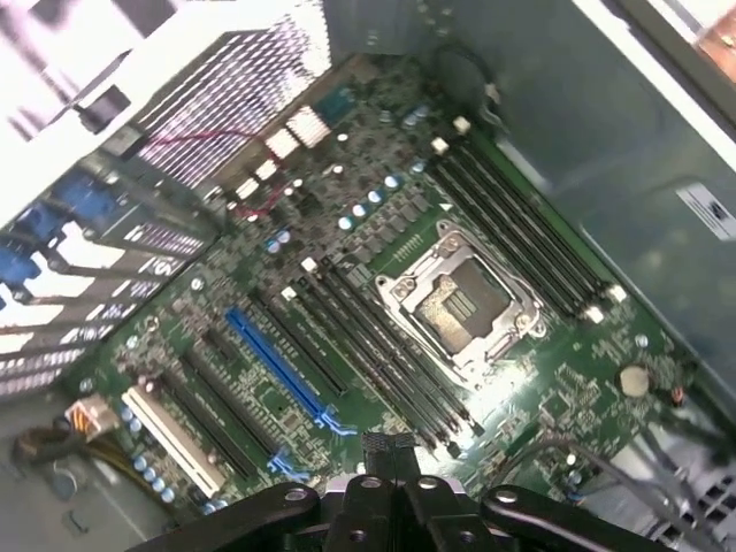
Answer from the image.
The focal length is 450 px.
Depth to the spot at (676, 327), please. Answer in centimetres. 29.0 centimetres
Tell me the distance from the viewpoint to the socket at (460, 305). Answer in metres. 0.301 metres
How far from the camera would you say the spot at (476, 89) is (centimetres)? 27.4 centimetres
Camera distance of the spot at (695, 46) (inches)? 6.1 inches
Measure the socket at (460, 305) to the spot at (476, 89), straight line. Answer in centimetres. 13.6 centimetres
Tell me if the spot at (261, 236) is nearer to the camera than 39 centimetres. Yes
